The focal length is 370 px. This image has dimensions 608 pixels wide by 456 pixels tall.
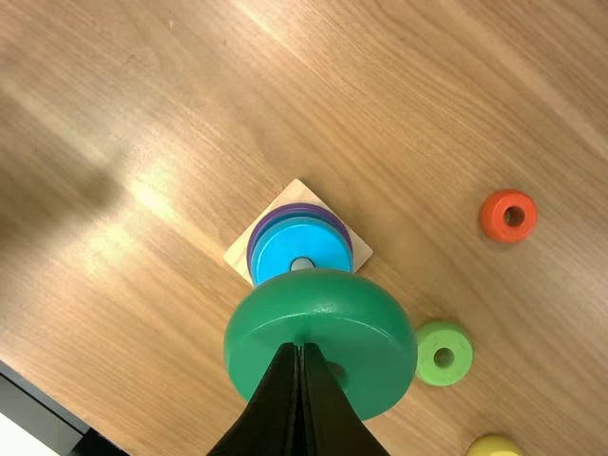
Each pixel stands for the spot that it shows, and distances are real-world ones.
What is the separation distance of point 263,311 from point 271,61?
9.48 inches

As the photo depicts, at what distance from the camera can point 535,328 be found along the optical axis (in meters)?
0.320

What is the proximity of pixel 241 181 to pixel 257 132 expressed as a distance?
41mm

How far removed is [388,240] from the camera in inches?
12.06

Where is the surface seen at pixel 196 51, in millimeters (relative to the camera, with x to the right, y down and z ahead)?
(-79, -139, 286)

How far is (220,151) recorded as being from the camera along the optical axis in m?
0.293

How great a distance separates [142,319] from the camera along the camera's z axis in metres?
0.301

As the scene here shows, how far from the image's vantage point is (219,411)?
1.019ft

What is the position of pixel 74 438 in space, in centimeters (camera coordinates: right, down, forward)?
(-20.5, 19.2, 33.5)

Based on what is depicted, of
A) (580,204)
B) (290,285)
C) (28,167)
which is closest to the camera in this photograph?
(290,285)

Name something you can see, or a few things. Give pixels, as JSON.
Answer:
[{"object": "yellow ring", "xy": [494, 446]}, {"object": "peg", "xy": [302, 265]}, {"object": "small light green ring", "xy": [444, 354]}, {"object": "small orange ring", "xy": [508, 215]}, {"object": "dark blue ring", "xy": [267, 223]}, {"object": "flat light blue ring", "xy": [286, 249]}]

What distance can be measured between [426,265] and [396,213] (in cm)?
5.1

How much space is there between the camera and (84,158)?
11.34 inches

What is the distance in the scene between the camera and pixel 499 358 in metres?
0.320

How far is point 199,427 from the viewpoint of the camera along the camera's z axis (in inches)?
12.24

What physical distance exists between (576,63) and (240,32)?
275 mm

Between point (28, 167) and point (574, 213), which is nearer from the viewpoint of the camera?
point (28, 167)

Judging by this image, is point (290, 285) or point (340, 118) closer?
point (290, 285)
